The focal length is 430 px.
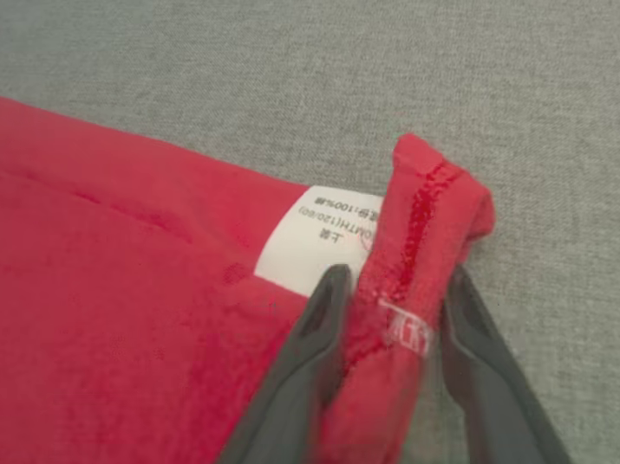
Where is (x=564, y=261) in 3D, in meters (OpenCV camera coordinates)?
(0.066, 0.008, 0.102)

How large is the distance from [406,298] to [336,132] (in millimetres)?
73

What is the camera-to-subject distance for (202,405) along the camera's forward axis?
0.312ft

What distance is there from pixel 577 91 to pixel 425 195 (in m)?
0.09

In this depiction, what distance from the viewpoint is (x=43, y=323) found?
114mm

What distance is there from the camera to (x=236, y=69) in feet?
0.55

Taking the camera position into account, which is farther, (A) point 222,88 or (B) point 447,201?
(A) point 222,88

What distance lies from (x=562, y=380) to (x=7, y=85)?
223mm

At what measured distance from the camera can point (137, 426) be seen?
0.316 ft

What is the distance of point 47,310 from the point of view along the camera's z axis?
0.12 metres

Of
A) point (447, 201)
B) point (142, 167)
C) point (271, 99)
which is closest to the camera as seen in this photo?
point (447, 201)

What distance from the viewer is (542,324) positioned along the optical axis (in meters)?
0.10

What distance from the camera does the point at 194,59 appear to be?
17.6cm

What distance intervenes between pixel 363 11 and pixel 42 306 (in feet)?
0.50

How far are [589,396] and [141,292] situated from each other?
0.353ft

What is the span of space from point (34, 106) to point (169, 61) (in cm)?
4.9

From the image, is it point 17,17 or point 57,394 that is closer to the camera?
point 57,394

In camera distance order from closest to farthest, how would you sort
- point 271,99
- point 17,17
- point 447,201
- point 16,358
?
point 447,201 → point 16,358 → point 271,99 → point 17,17

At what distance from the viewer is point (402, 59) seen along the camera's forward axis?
15.5 cm

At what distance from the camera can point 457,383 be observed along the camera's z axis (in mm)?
72

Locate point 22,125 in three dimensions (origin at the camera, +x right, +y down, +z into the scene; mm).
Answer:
(-90, -34, 152)

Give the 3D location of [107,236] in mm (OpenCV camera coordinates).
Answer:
(-52, 1, 123)
